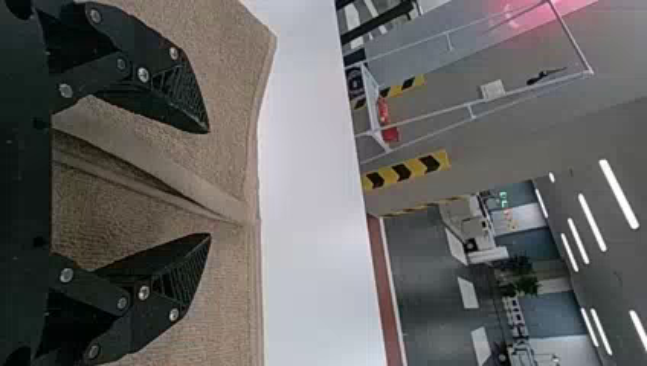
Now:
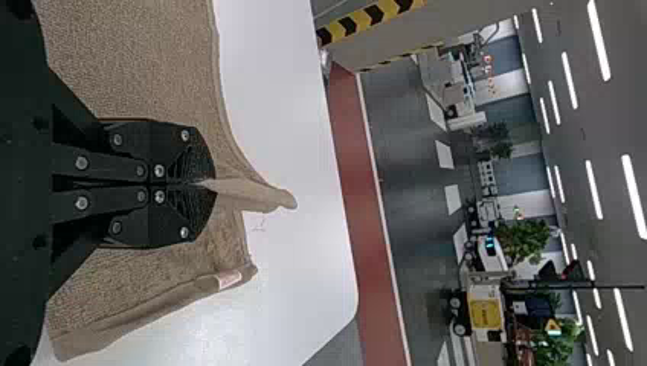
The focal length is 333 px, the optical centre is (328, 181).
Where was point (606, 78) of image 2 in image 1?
[634, 226]
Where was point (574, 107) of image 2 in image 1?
[602, 249]
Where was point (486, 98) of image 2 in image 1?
[504, 230]
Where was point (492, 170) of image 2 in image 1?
[519, 307]
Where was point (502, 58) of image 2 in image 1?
[516, 192]
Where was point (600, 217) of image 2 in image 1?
out of view
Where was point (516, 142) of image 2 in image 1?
[541, 277]
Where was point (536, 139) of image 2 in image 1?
[563, 275]
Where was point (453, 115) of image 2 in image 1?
[473, 248]
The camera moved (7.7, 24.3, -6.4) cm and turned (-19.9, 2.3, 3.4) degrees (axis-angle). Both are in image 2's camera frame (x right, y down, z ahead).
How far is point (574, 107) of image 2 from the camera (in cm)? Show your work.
Same point in image 1: (602, 249)
Lens distortion: small
With the camera's turn undone = (602, 249) rotated by (19.9, -2.3, -3.4) degrees = (580, 116)
Parallax in y = 116 - 107 = 9 px, too small to triangulate
Depth by eye ≈ 697.1 cm
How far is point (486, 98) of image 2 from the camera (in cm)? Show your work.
Same point in image 1: (504, 230)
Lens distortion: small
With the camera's turn undone = (504, 230) rotated by (19.9, -2.3, -3.4) degrees = (489, 103)
Parallax in y = 103 - 98 = 5 px, too small to triangulate
Depth by eye ≈ 1187.9 cm
